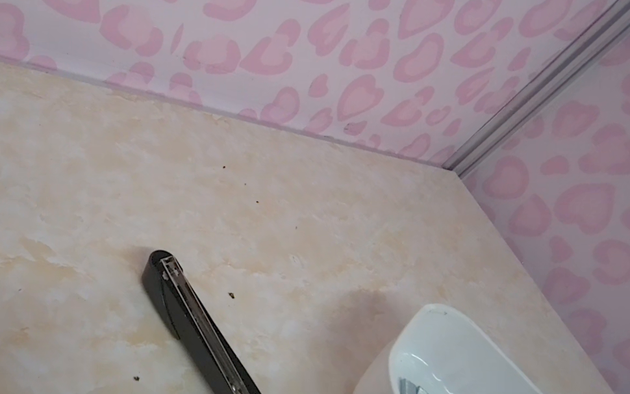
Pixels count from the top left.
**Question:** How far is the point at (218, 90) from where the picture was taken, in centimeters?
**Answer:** The camera is 59 centimeters from the point at (218, 90).

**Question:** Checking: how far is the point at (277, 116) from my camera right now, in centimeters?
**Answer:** It's about 67 centimeters away.

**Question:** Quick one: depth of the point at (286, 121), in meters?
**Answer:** I'd estimate 0.69 meters.

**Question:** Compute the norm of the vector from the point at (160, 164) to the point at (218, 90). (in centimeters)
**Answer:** About 18 centimeters, straight-line.

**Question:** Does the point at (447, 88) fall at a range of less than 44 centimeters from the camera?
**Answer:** no

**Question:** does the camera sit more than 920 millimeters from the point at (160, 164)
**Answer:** no

